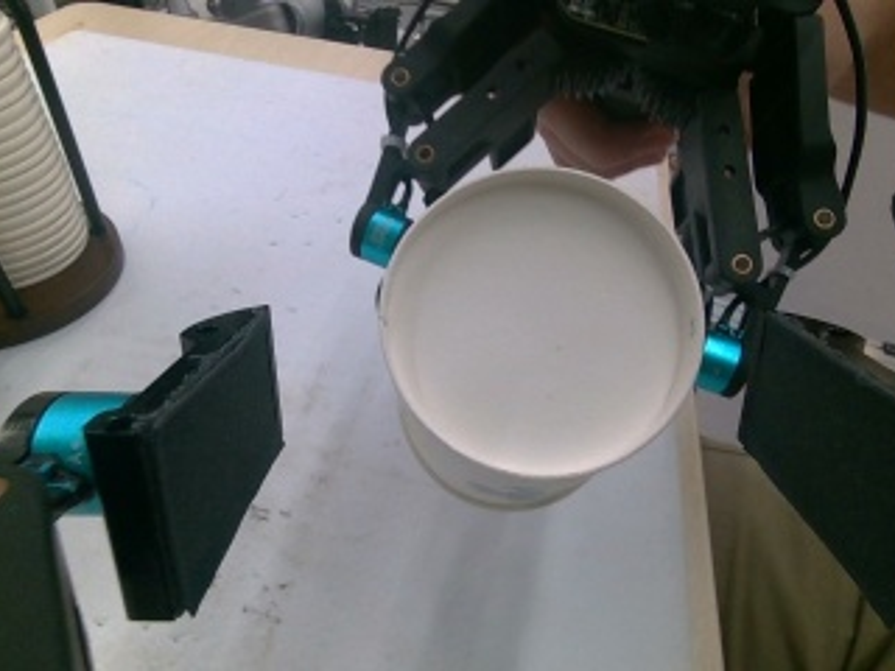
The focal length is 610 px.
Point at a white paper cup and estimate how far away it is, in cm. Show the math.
Location: (541, 303)
Edges: (503, 175), (583, 483)
Size in pixels = √((583 - 503)² + (483 - 175)²) = 318 px
Actual size ≈ 5.5 cm
Distance = focal length × actual size / size in pixels = 610 × 5.5 / 318 = 10.6 cm
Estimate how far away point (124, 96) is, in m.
0.445
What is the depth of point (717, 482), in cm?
36.4
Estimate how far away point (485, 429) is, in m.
0.103
